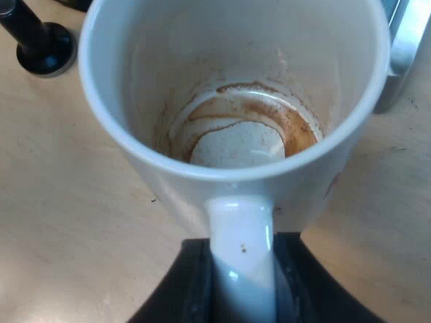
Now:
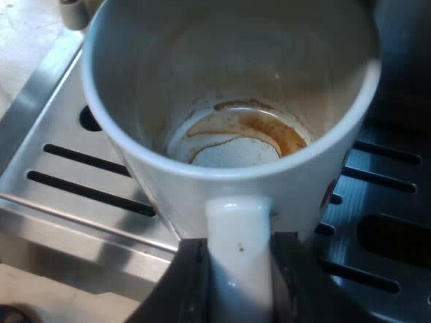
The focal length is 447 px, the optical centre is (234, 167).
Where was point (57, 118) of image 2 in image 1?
out of view
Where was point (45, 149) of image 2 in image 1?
out of view
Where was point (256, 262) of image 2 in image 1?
moved
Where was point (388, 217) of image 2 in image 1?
out of view
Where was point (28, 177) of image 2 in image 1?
out of view
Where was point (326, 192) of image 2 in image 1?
on the gripper
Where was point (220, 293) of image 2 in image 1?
moved
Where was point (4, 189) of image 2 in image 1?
out of view
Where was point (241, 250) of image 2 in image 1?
moved
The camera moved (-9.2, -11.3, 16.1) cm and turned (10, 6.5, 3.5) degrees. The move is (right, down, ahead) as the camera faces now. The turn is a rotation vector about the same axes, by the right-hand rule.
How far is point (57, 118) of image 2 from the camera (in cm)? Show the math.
Match in image 1: out of view, so can't triangulate
Depth by eye ≈ 22.9 cm
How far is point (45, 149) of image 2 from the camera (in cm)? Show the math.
Match in image 1: out of view, so can't triangulate
Depth by eye ≈ 22.2 cm
